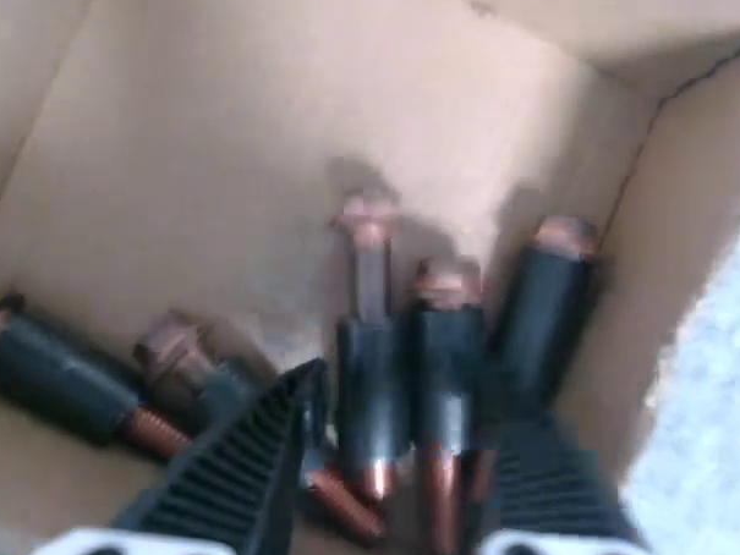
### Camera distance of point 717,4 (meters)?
0.110 m

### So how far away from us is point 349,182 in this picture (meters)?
0.145 m

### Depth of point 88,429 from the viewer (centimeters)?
13.0 cm

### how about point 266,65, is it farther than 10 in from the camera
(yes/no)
no

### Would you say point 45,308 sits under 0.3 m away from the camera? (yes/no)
yes

